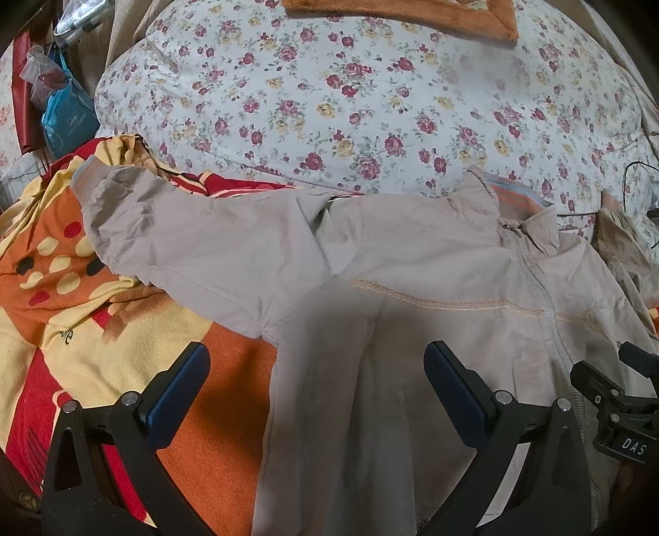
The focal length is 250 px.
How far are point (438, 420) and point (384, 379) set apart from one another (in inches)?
1.50

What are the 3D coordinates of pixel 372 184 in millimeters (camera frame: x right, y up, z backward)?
(74, 115, -320)

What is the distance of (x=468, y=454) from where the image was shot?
86mm

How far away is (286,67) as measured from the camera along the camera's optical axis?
0.985 feet

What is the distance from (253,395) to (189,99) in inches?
18.17

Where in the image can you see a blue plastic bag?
[66,120]

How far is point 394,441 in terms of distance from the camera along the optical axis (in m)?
0.095

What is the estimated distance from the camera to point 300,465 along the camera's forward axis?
9.0cm

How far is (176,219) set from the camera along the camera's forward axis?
28.5cm

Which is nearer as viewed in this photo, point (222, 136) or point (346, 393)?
point (346, 393)

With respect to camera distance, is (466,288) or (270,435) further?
(466,288)

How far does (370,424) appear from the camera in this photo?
0.102 m

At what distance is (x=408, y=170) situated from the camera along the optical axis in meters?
0.302

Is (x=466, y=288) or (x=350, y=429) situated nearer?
(x=350, y=429)

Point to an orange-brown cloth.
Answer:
(412, 16)

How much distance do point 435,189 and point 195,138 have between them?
1.244 ft

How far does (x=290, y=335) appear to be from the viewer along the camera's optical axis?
0.133 metres

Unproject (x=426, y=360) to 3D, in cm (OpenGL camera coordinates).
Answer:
(4.9, -4.0, -10.0)

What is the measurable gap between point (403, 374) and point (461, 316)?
0.238 ft
